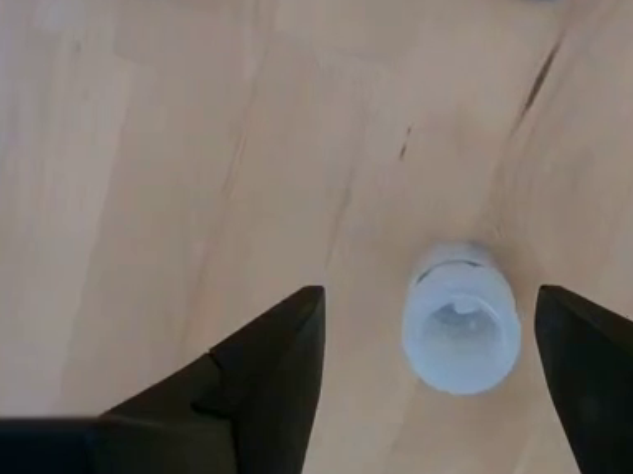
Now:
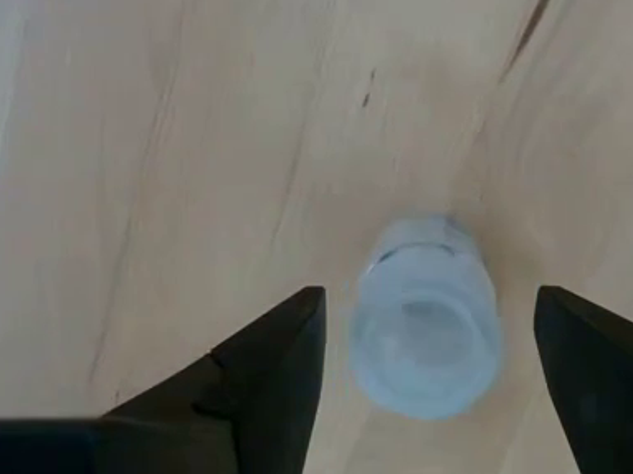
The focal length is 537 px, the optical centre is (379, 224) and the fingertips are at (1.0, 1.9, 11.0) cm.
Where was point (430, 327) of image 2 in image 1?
[463, 322]
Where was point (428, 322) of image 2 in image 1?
[461, 318]
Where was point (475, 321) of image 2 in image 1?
[497, 319]
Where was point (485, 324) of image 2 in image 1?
[505, 322]
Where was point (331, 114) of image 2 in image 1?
[375, 161]
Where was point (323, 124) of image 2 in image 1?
[368, 169]
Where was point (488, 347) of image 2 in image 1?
[508, 340]
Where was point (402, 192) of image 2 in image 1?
[434, 221]
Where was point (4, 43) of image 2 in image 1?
[112, 106]
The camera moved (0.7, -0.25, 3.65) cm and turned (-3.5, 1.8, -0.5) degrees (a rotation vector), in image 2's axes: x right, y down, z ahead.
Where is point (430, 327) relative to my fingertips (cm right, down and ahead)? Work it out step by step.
In image 1: (463, 322)
Lens distortion: small
Corrected for the turn = (463, 322) rotated by (3.5, -1.8, 0.5) degrees = (444, 289)
Parallax in y = 289 − 327 = -38 px
Pixels from centre = 289 − 224 = 65 px
Depth = (focal length × move down − pixels from centre × move ahead) ÷ parallax = (537 × (-0.25) − 65 × 3.65) ÷ (-38) = (-134.25 − 237.25) ÷ (-38) = -371.5 ÷ (-38) = 9.8 cm
Right of the camera = (x − centre x) × depth ÷ focal length = (430 − 379) × 9.8 ÷ 537 = 0.9 cm
Down from the camera = (y − centre y) × depth ÷ focal length = (327 − 224) × 9.8 ÷ 537 = 1.9 cm
From the fingertips = (right, down, depth) − fingertips = (0.9, 1.9, 9.8) − (1.0, 1.9, 11.0) = (-0.1, 0.0, -1.2) cm
Between the fingers? yes
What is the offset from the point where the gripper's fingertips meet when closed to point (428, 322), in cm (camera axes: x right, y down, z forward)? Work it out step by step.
In image 1: (461, 318)
Lens distortion: small
Corrected for the turn = (461, 318) rotated by (3.5, -1.8, 0.5) degrees = (442, 285)
Parallax in y = 285 − 322 = -37 px
Pixels from centre = 285 − 224 = 61 px
Depth = (focal length × move down − pixels from centre × move ahead) ÷ parallax = (537 × (-0.25) − 61 × 3.65) ÷ (-37) = (-134.25 − 222.65) ÷ (-37) = -356.9 ÷ (-37) = 9.6 cm
Right of the camera = (x − centre x) × depth ÷ focal length = (428 − 379) × 9.6 ÷ 537 = 0.9 cm
Down from the camera = (y − centre y) × depth ÷ focal length = (322 − 224) × 9.6 ÷ 537 = 1.8 cm
From the fingertips = (right, down, depth) − fingertips = (0.9, 1.8, 9.6) − (1.0, 1.9, 11.0) = (-0.1, -0.1, -1.4) cm
Between the fingers? yes
